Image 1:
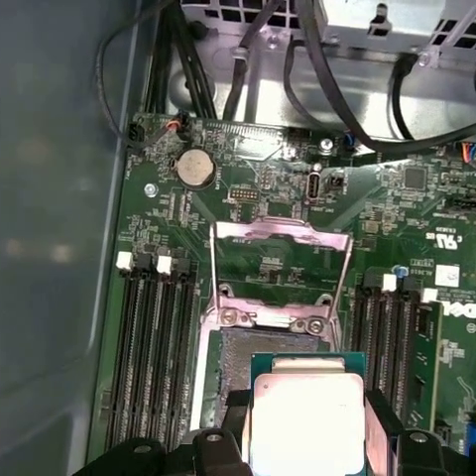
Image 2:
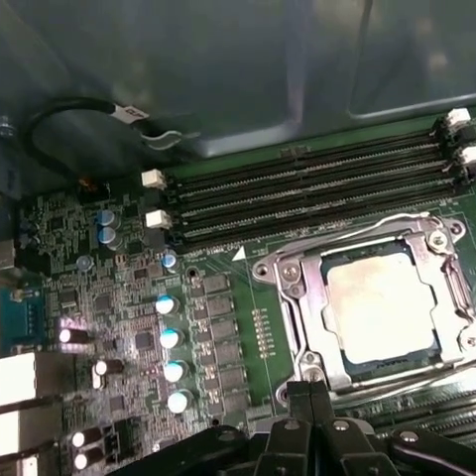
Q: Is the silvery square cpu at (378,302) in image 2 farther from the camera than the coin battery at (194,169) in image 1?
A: no
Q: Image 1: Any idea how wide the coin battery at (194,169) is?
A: 2.1 centimeters
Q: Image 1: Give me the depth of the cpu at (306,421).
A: 14.4 centimeters
